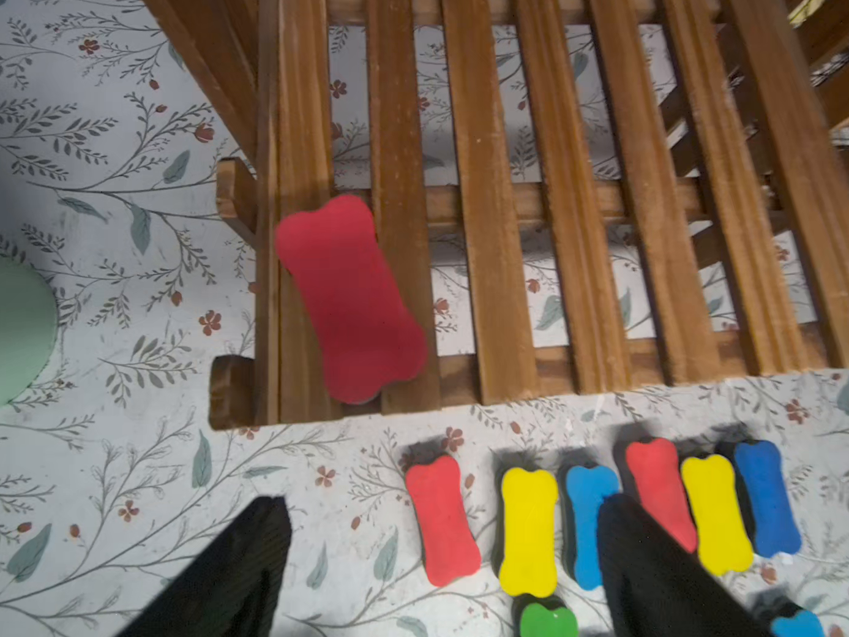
Q1. What forward advance puts the fingertips level with the blue eraser at (594, 483)? [metres] Tell me briefly.
A1. To be level with the blue eraser at (594, 483), the gripper must still advance 0.133 m.

Q2. Do I correct left or right to get aligned with the blue eraser at (594, 483)? Tell me briefly.
A2. Aligning the TCP with the blue eraser at (594, 483) requires a shift to the right.

Q3. How far are the gripper fingertips from the red eraser at (370, 335)? [metres] Tell me briefly.
A3. From the fingertips, the distance to the red eraser at (370, 335) comes to 0.066 m.

